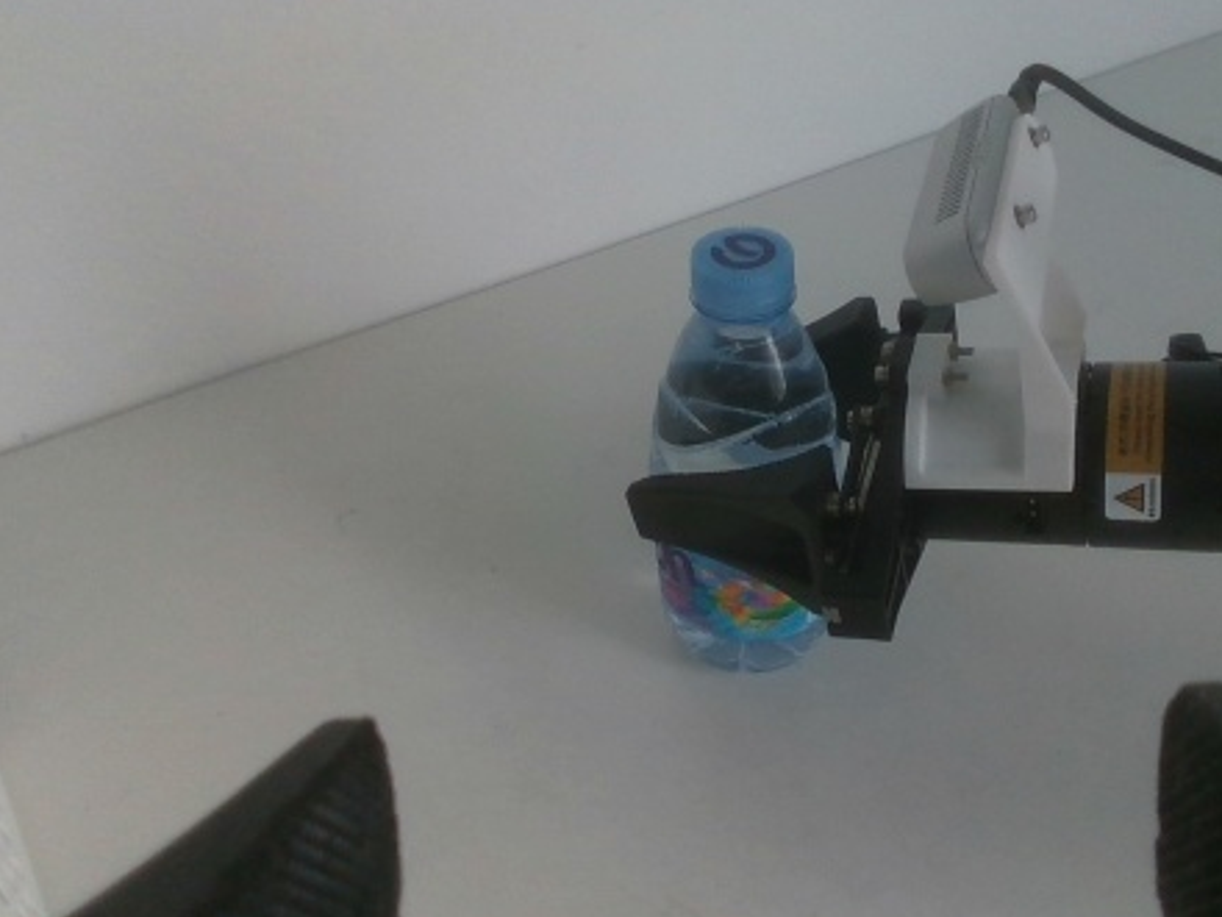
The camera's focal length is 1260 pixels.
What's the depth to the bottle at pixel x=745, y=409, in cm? 37.3
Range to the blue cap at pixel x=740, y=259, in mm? 355
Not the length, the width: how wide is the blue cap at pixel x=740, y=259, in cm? 2.8
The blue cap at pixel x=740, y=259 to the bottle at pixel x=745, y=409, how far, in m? 0.045
